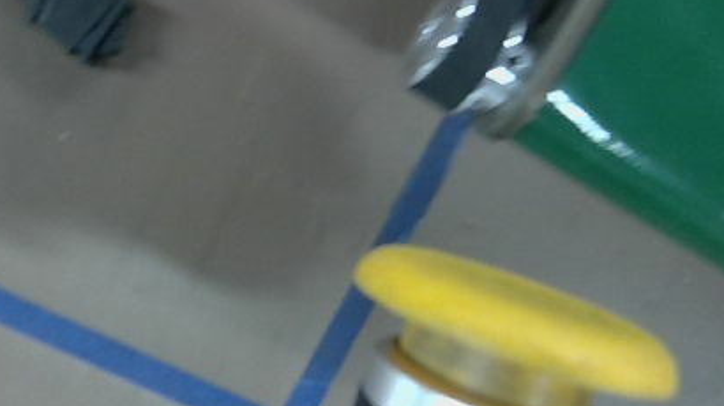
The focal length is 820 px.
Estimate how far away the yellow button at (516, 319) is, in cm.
12.2
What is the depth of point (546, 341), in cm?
11.7
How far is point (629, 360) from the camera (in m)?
0.12
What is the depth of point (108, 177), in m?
0.24
